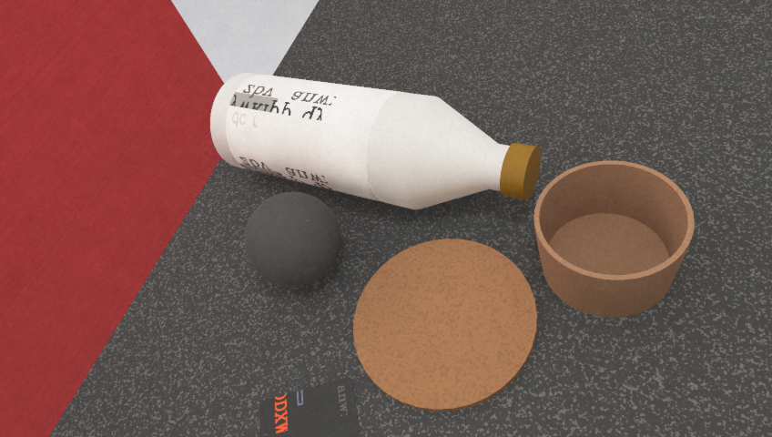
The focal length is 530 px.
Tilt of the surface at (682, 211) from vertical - 4°
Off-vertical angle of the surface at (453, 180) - 14°
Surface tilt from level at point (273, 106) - 19°
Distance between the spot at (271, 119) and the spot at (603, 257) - 21.2 cm
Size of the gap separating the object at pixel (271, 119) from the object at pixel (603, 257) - 1.1 cm
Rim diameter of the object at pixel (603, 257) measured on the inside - 6.5 cm
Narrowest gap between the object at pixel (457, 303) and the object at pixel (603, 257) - 1.0 cm
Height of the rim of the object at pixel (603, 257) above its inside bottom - 4.0 cm
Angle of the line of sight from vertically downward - 40°
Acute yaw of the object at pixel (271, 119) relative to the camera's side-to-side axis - 27°
